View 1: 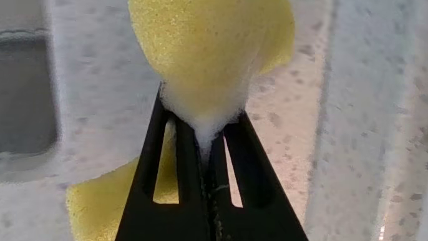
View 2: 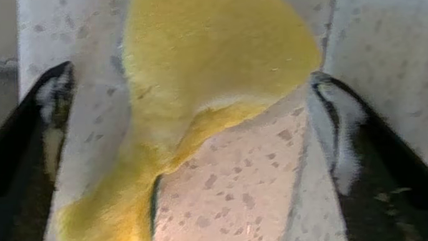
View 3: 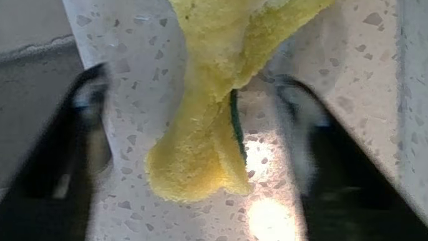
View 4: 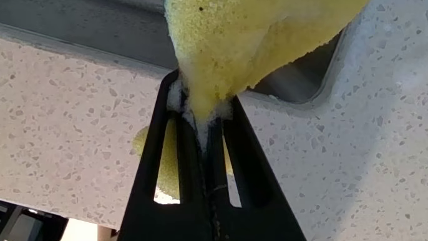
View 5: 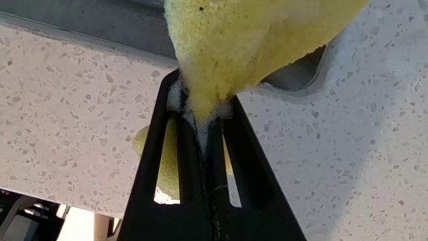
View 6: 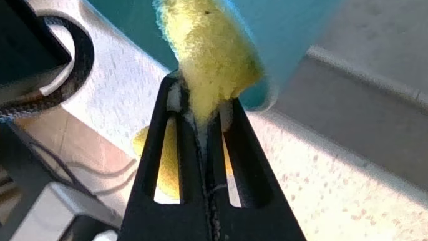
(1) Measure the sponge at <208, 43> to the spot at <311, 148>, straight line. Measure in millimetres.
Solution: 221 mm.
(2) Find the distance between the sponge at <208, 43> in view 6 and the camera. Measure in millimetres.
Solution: 105 mm.
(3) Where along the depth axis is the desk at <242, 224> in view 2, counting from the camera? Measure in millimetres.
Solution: 145 mm.
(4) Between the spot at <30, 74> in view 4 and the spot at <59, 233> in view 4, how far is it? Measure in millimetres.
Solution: 982 mm.
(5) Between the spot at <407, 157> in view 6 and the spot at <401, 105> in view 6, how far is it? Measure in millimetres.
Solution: 140 mm.
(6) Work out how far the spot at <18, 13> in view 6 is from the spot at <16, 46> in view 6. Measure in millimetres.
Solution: 18 mm.
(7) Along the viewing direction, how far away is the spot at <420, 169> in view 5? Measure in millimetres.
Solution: 260 mm.
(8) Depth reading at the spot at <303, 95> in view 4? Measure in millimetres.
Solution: 244 mm.
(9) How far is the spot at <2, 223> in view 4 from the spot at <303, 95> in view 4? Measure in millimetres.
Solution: 858 mm.
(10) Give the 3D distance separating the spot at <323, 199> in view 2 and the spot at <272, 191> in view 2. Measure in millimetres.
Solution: 18 mm.
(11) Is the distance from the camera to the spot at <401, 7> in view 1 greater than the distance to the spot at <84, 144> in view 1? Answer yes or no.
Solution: No.
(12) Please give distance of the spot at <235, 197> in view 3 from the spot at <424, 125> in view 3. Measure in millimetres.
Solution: 66 mm.
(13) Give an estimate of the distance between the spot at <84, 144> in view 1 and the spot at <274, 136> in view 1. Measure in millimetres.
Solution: 73 mm.
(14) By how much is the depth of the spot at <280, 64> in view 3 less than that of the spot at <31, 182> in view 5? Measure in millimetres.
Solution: 103 mm.
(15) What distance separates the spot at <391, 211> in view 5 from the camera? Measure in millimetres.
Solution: 267 mm.
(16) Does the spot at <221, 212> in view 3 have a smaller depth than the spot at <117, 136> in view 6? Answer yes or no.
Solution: Yes.
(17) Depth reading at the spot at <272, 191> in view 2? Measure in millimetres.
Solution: 140 mm.
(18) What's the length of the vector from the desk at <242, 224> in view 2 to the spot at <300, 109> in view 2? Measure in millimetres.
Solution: 47 mm.
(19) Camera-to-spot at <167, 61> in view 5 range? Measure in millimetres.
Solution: 223 mm.
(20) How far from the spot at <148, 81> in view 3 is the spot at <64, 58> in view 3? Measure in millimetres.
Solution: 210 mm.
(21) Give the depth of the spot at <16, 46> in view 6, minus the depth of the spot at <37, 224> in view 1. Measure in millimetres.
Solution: -22 mm.
